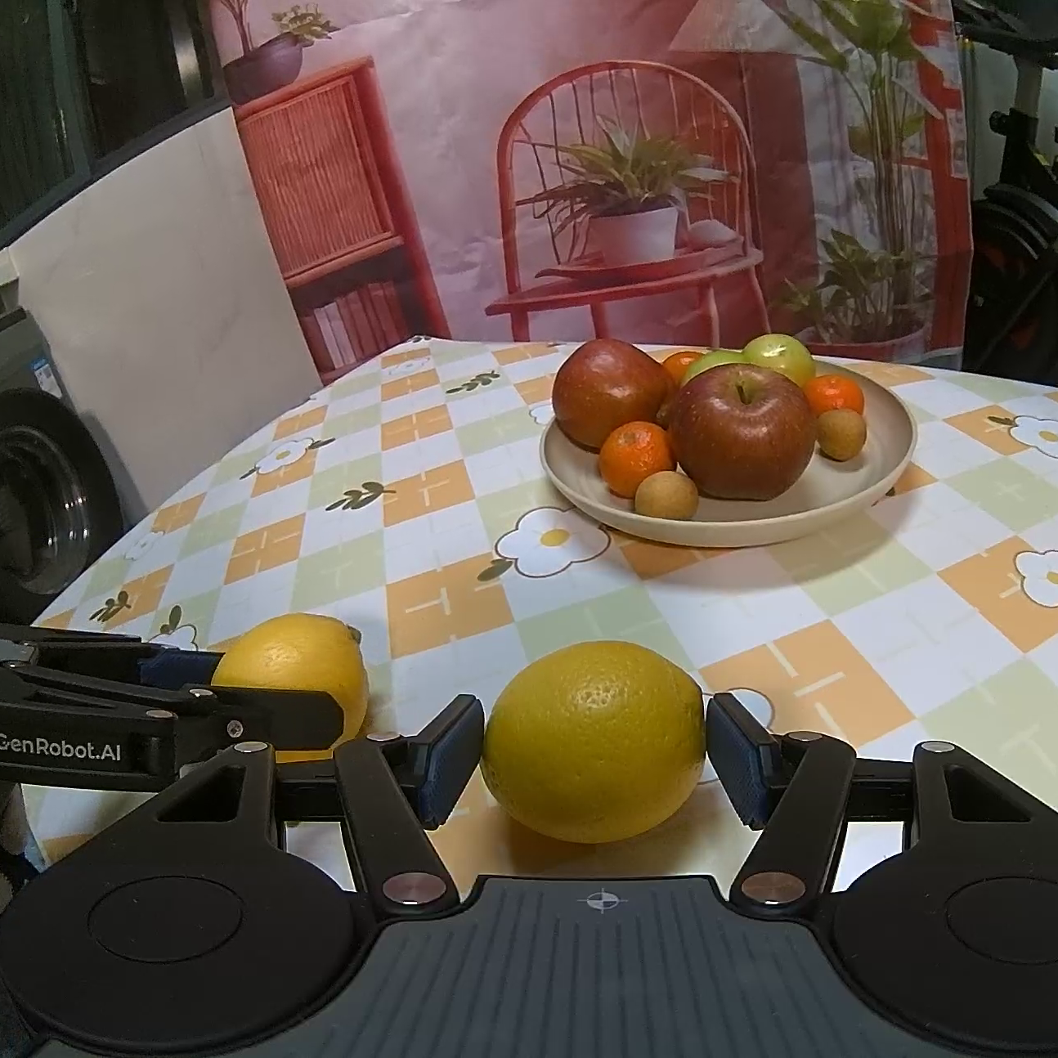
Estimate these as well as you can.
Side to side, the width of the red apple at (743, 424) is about 6.5 cm.
